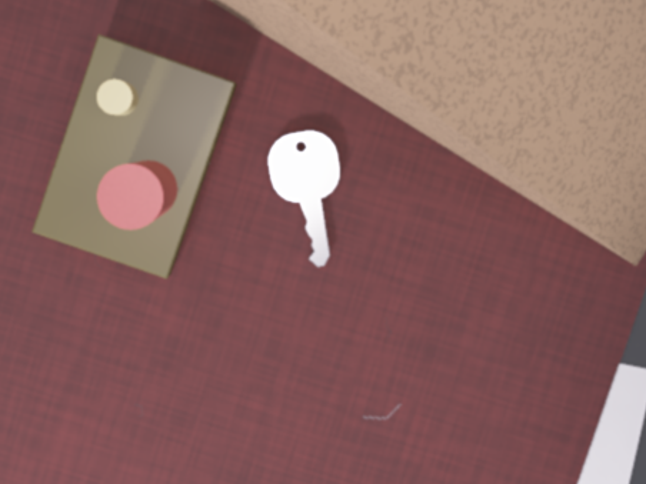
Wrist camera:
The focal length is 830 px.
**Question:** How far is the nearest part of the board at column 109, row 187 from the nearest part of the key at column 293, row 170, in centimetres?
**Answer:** 1.8

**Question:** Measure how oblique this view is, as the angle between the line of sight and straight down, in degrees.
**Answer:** 8

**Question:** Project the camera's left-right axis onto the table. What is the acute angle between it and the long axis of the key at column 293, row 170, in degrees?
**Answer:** 81

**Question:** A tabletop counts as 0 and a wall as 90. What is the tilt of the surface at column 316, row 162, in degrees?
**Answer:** 0

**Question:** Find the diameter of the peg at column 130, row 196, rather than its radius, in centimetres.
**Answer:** 1.8

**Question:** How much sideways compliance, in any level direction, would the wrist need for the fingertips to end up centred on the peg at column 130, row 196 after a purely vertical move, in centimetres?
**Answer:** 5.4

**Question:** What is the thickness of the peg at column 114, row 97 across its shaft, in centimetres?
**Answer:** 1.1

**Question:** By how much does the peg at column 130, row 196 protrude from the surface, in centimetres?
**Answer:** 3.1

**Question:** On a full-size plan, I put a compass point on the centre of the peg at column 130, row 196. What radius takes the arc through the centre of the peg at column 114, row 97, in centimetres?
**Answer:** 3.0

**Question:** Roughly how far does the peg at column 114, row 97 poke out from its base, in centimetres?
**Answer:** 1.1

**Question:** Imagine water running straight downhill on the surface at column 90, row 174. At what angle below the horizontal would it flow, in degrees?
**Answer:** 0

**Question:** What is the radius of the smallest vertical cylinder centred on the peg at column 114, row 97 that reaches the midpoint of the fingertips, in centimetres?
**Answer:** 7.1

